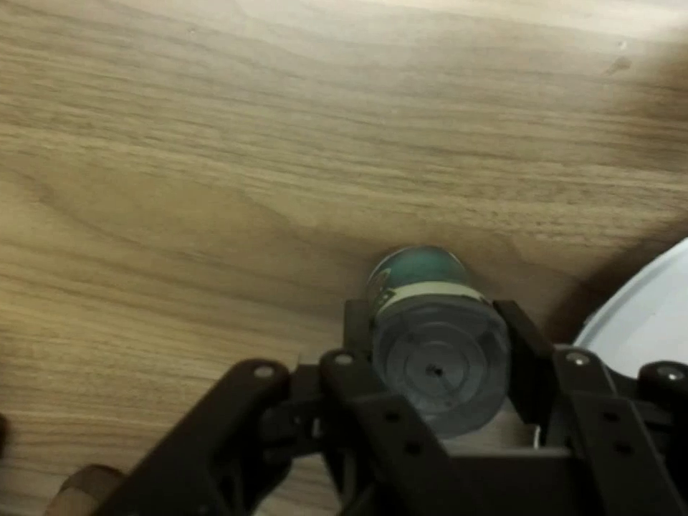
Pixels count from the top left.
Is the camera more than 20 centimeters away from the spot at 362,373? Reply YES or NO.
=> NO
